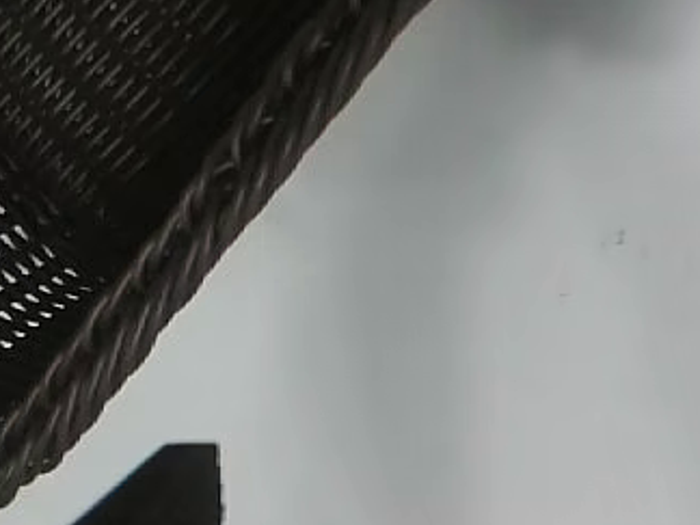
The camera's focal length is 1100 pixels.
Point (x=46, y=253) appears at a camera distance of 36.5 centimeters.
Point (x=439, y=493) lies at roughly 33.4 centimeters from the camera.
Looking through the camera, point (x=627, y=305) is about 29.7 centimeters away.
From the look of it, point (x=44, y=178) is 37.6 centimeters from the camera.
The depth of point (x=649, y=247) is 29.1 centimeters.
The distance from the camera to point (x=497, y=275) is 31.3 centimeters.
The estimated distance from point (x=528, y=450) to point (x=627, y=305) is 5.3 centimeters.
